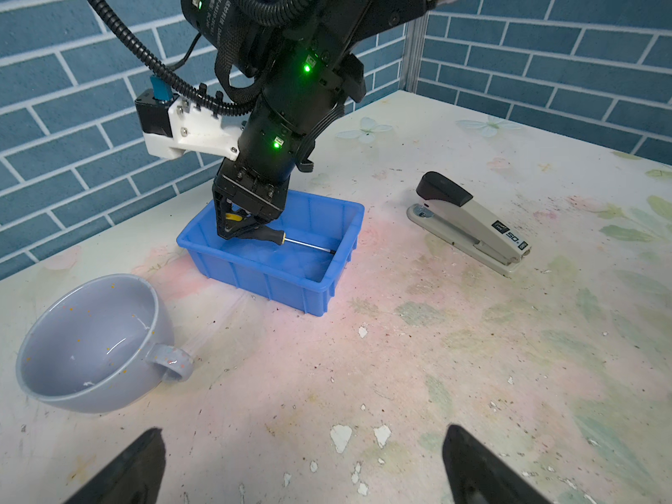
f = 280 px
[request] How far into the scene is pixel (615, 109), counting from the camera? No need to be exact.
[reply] Approx. 54 centimetres.
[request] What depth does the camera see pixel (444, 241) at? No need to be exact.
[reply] Approx. 39 centimetres.
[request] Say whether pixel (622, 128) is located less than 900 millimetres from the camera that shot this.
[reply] Yes.
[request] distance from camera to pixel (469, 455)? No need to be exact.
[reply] Approx. 8 centimetres.
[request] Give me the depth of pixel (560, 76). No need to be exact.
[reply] Approx. 58 centimetres.
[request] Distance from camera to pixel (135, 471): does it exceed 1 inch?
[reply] Yes.
